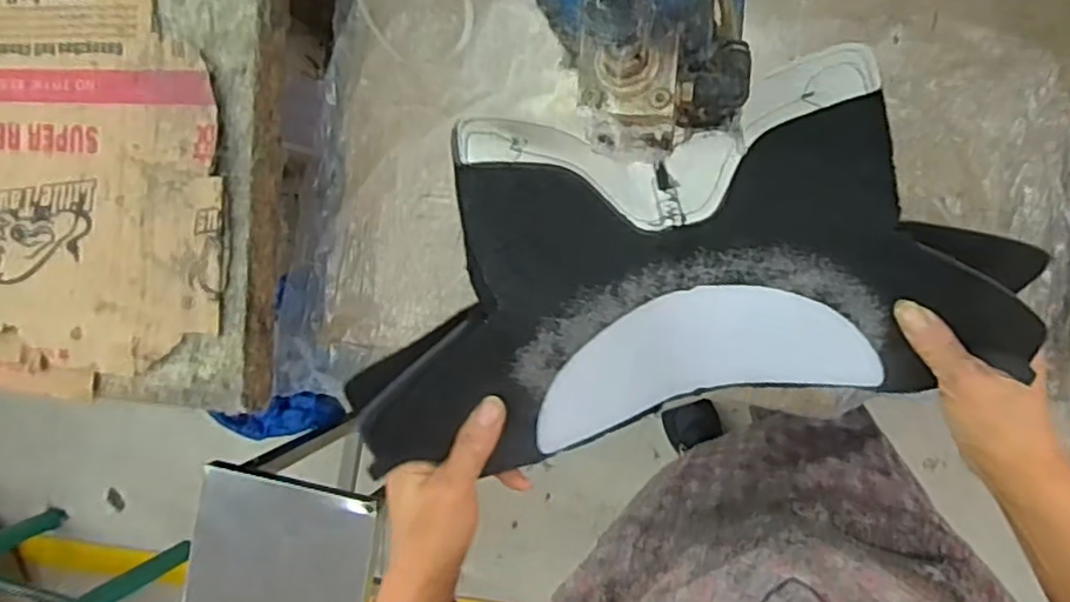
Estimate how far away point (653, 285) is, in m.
0.334
